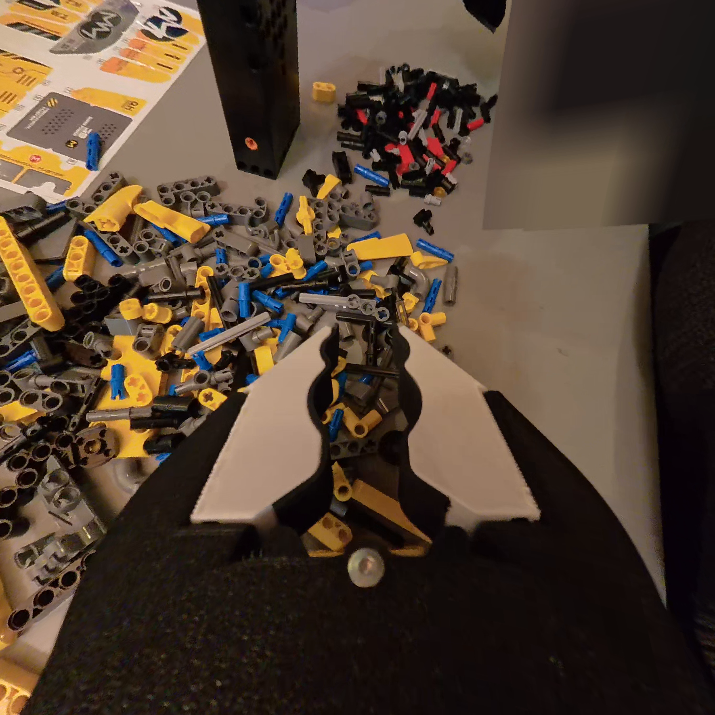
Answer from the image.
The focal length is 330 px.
Query: Is it the case that the surface at (x=18, y=447) is closer to the camera than the surface at (x=536, y=415)? Format: JSON
Result: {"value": true}
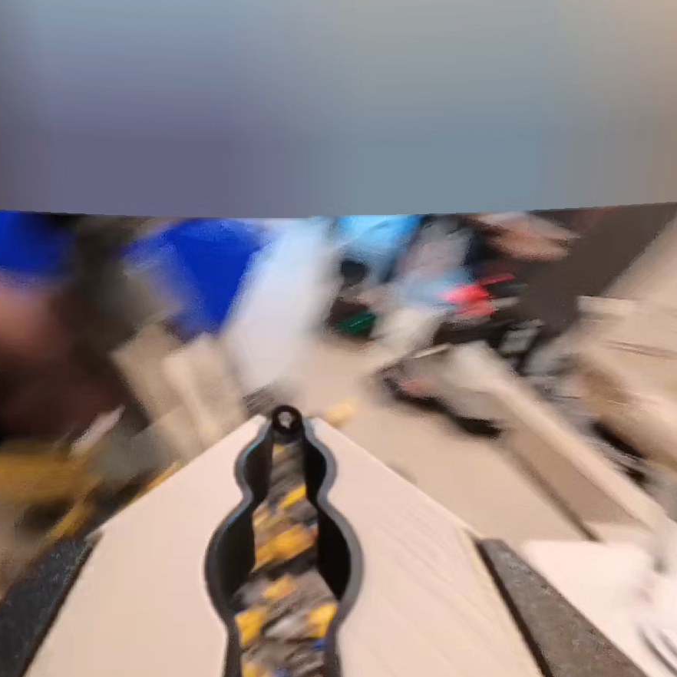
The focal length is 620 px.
Query: Is it the case that the surface at (x=459, y=328) is closer to the camera than the surface at (x=94, y=588)? Format: JSON
Result: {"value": false}
